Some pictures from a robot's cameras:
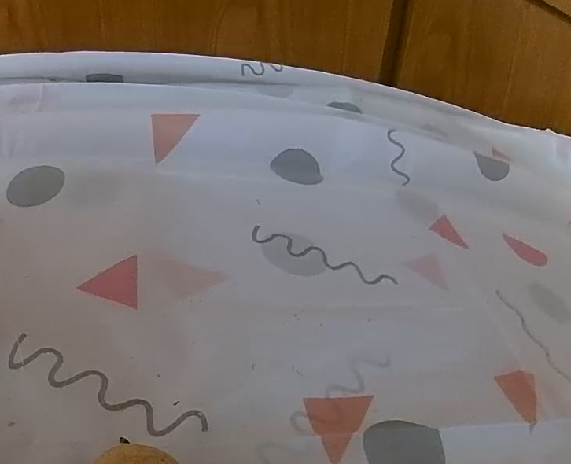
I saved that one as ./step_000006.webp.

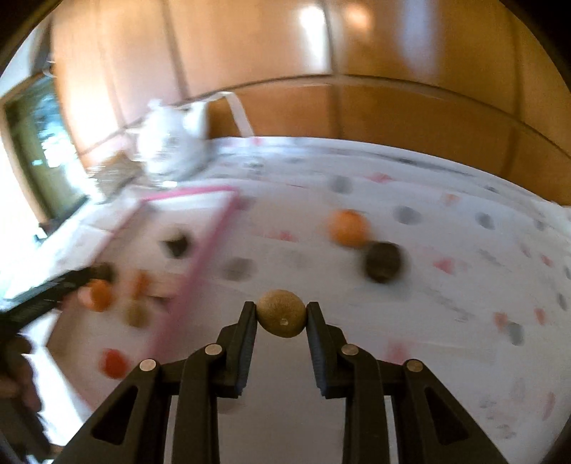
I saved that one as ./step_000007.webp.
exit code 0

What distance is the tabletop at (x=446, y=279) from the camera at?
approximately 17.5 cm
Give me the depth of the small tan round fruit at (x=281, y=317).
approximately 9.9 cm
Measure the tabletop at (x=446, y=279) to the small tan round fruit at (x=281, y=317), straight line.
approximately 18.5 cm
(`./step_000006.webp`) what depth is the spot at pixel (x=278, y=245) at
approximately 21.5 cm
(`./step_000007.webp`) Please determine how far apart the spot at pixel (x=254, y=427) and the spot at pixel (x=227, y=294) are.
approximately 11.9 cm
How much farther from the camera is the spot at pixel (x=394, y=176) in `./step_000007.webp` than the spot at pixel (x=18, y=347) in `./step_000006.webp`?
17.3 cm
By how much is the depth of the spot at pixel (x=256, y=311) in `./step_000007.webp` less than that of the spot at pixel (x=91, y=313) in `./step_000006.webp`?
5.0 cm
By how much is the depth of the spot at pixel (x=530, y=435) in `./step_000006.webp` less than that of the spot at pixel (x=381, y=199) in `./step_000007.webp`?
10.7 cm
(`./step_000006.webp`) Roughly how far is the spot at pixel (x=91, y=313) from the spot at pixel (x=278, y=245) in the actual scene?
approximately 8.9 cm
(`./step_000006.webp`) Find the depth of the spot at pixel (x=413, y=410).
approximately 15.4 cm
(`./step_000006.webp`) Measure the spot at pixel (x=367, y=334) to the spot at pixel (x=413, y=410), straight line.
approximately 3.6 cm
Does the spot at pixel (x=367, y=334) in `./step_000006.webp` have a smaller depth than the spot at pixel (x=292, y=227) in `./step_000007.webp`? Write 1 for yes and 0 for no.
1
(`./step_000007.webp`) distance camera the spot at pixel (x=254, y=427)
approximately 11.1 cm
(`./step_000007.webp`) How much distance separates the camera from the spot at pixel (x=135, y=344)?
approximately 16.0 cm
